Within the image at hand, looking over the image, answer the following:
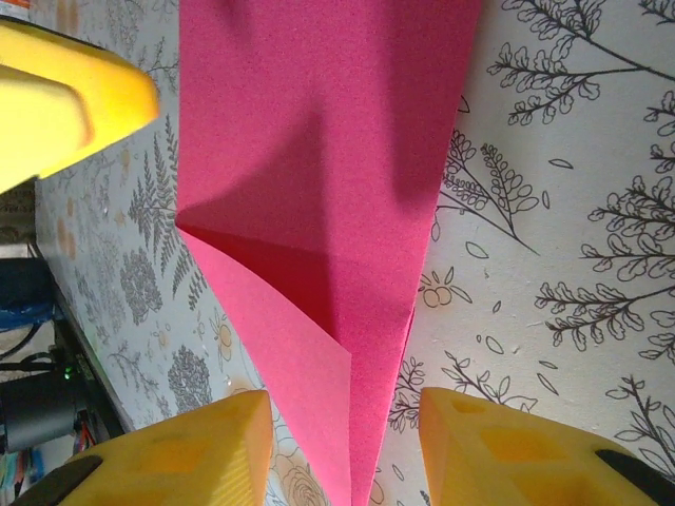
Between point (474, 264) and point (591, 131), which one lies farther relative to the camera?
point (474, 264)

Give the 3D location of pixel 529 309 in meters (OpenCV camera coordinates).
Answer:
(0.044, 0.013, 0.094)

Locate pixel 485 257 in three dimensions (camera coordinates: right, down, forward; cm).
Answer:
(3.5, 0.1, 10.1)

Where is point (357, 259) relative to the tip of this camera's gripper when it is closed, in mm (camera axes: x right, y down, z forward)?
(4, -33, 29)

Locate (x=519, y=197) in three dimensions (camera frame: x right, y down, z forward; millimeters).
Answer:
(41, -13, 94)

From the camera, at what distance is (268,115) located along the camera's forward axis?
134 mm

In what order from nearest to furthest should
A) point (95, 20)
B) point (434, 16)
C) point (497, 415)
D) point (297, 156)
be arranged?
1. point (497, 415)
2. point (434, 16)
3. point (297, 156)
4. point (95, 20)

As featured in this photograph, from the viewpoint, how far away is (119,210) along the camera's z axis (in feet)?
0.952

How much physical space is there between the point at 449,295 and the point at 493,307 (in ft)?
0.040

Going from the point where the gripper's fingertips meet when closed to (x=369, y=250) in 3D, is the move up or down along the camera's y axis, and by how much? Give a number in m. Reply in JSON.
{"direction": "up", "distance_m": 0.036}

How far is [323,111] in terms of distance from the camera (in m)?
0.122

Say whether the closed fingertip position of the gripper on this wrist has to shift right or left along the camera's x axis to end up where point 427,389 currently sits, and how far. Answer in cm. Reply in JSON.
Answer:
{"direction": "right", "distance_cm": 1.7}

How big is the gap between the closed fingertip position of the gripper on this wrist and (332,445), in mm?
55

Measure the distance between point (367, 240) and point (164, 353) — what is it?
0.626 feet

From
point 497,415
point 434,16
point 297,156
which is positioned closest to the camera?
point 497,415

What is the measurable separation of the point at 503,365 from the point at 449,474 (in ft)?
0.121

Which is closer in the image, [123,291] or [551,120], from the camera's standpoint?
[551,120]

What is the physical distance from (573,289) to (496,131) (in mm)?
40

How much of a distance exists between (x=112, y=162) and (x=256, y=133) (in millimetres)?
210

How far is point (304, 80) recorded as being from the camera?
0.124 metres

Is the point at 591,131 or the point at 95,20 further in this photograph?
the point at 95,20

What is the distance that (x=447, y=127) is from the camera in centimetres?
10.3

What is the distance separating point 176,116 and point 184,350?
0.128 meters

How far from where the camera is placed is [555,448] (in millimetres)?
65

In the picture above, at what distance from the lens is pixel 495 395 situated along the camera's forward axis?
0.102m

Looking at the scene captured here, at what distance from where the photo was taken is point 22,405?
34.9cm

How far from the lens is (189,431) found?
71mm
